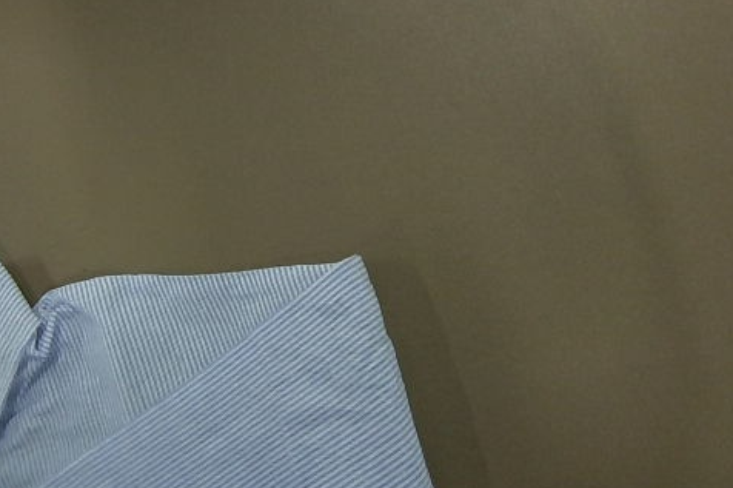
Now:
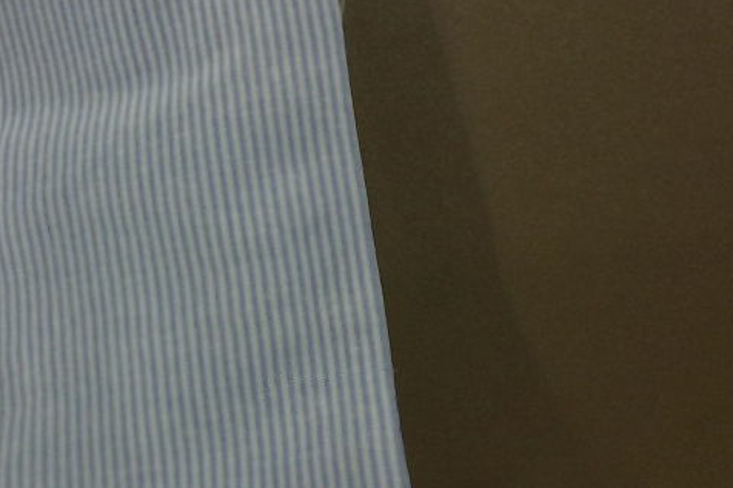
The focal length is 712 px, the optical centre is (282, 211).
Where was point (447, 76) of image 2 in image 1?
out of view
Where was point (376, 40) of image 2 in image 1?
out of view
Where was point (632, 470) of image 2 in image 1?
out of view
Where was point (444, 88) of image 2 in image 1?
out of view
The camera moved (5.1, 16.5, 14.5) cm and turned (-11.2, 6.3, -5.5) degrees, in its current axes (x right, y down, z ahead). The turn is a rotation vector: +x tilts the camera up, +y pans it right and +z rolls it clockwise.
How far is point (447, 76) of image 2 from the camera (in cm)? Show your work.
Match in image 1: out of view, so can't triangulate
Depth ≈ 16.8 cm
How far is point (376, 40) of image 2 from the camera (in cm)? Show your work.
Match in image 1: out of view, so can't triangulate
Depth ≈ 17.1 cm
